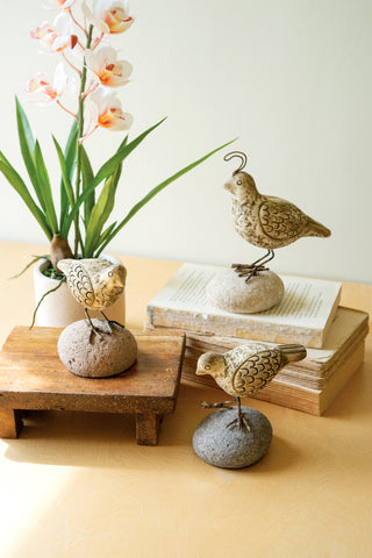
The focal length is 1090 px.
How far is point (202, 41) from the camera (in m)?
1.501
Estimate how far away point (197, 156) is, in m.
1.570
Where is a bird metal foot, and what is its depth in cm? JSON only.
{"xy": [254, 266], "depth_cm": 123.4}
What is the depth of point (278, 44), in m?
1.473
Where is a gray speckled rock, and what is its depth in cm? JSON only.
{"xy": [97, 350], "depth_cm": 113.5}
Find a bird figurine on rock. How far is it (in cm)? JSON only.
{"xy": [265, 219], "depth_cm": 117.6}
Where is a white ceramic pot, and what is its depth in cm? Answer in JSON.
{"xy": [66, 302], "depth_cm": 126.8}
